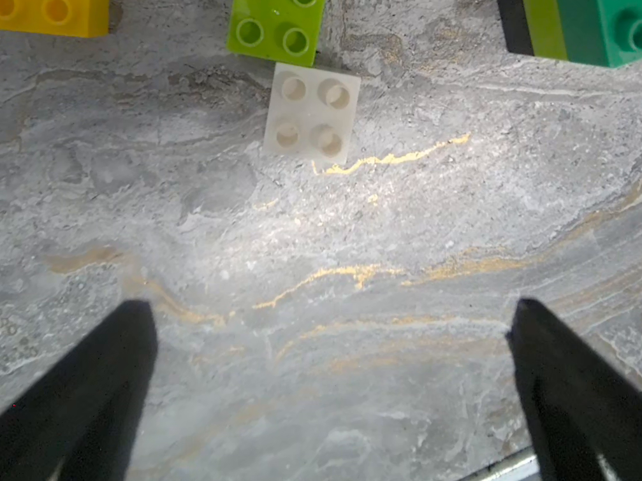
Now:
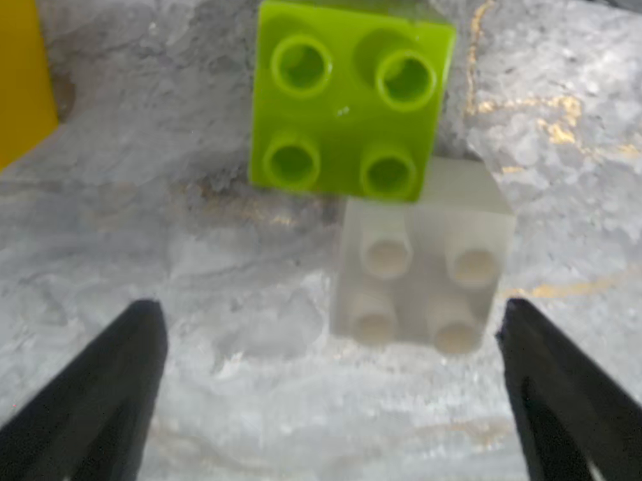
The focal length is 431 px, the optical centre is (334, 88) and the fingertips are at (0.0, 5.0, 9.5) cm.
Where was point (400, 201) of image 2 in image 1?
[303, 63]
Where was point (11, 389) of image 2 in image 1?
[25, 240]
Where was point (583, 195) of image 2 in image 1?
[406, 95]
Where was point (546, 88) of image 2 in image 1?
[381, 30]
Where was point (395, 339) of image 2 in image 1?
[300, 150]
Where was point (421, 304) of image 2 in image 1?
[313, 125]
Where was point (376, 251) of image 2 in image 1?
[290, 85]
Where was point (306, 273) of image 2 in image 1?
[248, 143]
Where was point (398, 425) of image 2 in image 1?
[303, 269]
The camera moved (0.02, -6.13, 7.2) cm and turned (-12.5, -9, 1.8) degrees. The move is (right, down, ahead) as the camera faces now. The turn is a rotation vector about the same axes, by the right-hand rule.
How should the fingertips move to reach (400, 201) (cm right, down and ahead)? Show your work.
Match in image 1: (303, 63)
Lens distortion: small
With the camera's turn undone = (303, 63) rotated by (12.5, 9, -1.8) degrees = (369, -34)
Parallax in y = -34 - 201 = -235 px
Pixels from centre = -34 - 88 = -122 px
Depth = (focal length × move down - pixels from centre × move ahead) / parallax = (431 × (-6.13) - (-122) × 7.2) / (-235) = (-2642.03 - (-878.4)) / (-235) = -1763.63 / (-235) = 7.5 cm
Right of the camera ≈ 1.1 cm
Down from the camera ≈ 1.8 cm
From the fingertips = (right, down, depth) - fingertips = (1.1, 1.8, 7.5) - (0.0, 5.0, 9.5) = (1.1, -3.2, -2.0) cm
Would closing now pinch that exact spot? no
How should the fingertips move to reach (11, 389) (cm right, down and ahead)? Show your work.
Match in image 1: (25, 240)
Lens distortion: small
With the camera's turn undone = (25, 240) rotated by (12.5, 9, -1.8) degrees = (132, 139)
Parallax in y = 139 - 389 = -250 px
Pixels from centre = 139 - 88 = 51 px
Depth = (focal length × move down - pixels from centre × move ahead) / parallax = (431 × (-6.13) - 51 × 7.2) / (-250) = (-2642.03 - 367.2) / (-250) = -3009.23 / (-250) = 12.0 cm
Right of the camera ≈ -9.0 cm
Down from the camera ≈ 7.9 cm
From the fingertips = (right, down, depth) - fingertips = (-9.0, 7.9, 12.0) - (0.0, 5.0, 9.5) = (-9.0, 2.9, 2.5) cm
Would closing now pinch that exact spot? no
